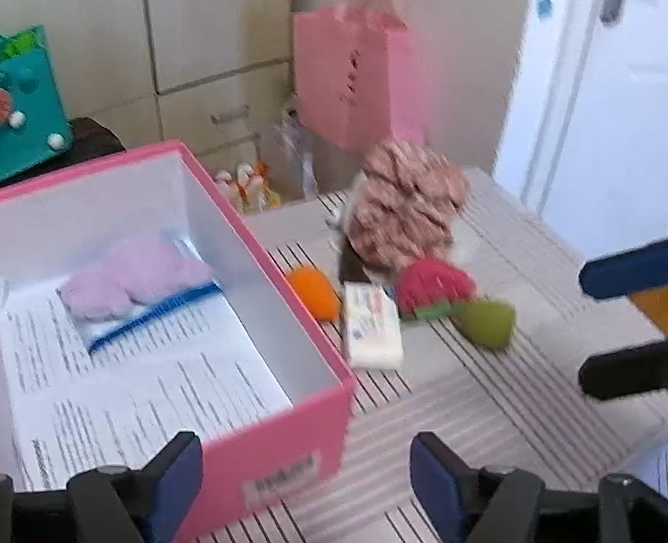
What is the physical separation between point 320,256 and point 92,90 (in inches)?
30.59

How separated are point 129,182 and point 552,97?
0.679 meters

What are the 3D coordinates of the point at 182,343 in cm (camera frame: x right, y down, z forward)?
(-12.0, 5.6, 42.7)

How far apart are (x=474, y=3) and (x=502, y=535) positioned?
0.854 metres

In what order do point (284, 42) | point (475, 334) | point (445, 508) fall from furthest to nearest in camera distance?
point (284, 42)
point (475, 334)
point (445, 508)

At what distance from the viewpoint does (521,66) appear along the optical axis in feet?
2.464

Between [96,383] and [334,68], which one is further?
[334,68]

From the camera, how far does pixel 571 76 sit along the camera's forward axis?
0.803m

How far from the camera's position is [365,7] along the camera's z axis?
95.6 centimetres

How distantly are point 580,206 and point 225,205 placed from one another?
34.83 inches

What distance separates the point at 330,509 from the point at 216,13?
107.5 cm

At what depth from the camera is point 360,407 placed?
398 millimetres

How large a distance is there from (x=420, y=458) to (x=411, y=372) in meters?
0.297

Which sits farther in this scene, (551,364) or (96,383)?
(551,364)

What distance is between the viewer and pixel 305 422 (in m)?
0.275

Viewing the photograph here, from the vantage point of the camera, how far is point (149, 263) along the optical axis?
16.56 inches

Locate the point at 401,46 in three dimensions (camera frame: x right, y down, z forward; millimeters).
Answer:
(114, -373, 860)

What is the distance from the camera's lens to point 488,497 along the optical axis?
0.344 ft

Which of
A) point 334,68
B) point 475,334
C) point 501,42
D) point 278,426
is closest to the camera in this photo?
point 278,426

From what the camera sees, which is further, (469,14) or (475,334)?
(469,14)

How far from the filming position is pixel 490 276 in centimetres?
52.2

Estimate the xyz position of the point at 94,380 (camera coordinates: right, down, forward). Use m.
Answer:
(-0.183, 0.082, 0.390)

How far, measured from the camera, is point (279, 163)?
134.7cm
